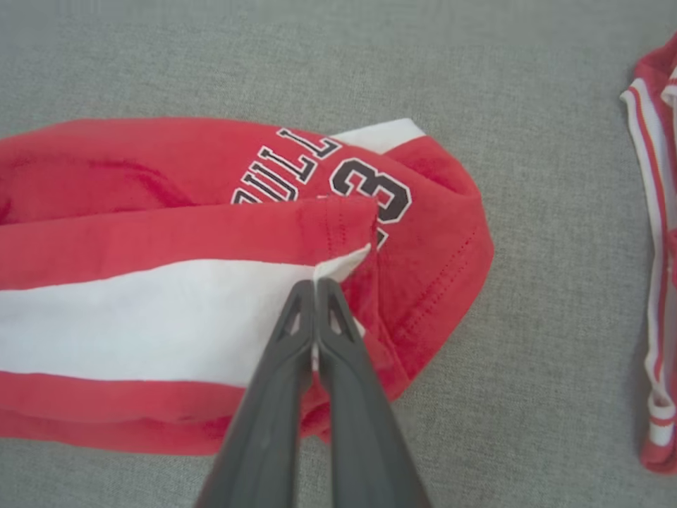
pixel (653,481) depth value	13 cm
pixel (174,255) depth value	12 cm
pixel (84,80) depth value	20 cm
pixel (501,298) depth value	15 cm
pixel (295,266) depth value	11 cm
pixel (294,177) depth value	14 cm
